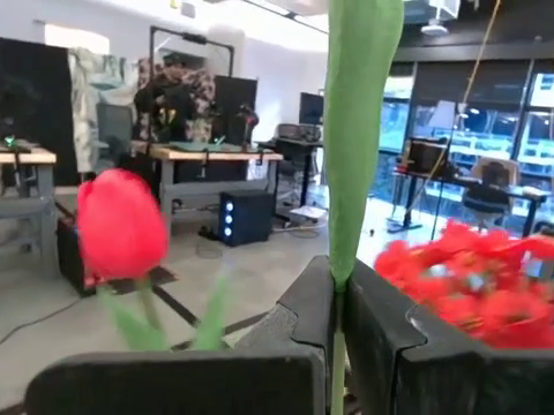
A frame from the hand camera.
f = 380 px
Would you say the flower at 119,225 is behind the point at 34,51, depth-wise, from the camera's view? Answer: No.
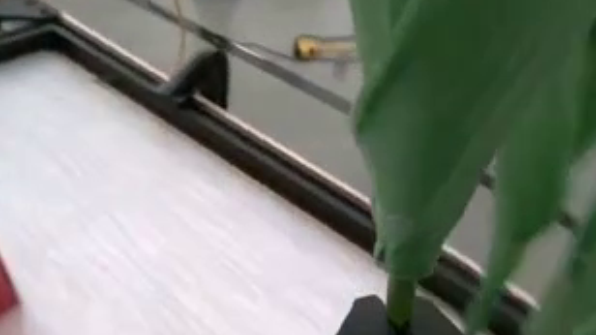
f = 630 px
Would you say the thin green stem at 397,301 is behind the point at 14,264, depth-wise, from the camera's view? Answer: No.
